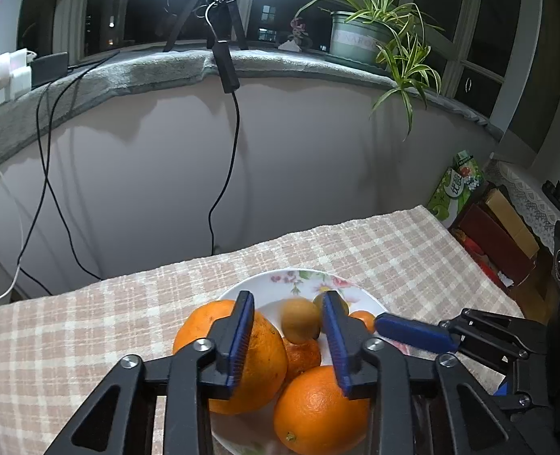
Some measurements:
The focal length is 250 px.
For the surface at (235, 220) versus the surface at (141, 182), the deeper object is the surface at (235, 220).
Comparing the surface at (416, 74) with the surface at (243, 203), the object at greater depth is the surface at (243, 203).
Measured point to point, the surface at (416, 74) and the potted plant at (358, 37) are 17.3 centimeters apart.
